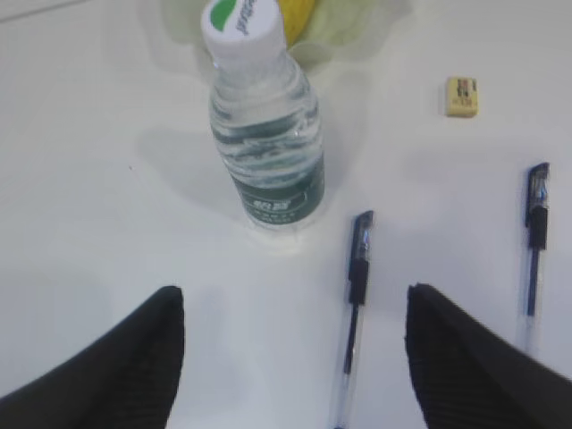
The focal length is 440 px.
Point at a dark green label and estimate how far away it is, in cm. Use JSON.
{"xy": [277, 206], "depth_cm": 26.7}
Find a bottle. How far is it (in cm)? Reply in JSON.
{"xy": [264, 113], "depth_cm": 20.3}
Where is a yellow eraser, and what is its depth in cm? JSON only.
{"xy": [461, 88], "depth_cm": 35.0}
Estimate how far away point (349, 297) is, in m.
0.293
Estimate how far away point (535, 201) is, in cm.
30.8
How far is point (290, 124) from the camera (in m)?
0.212
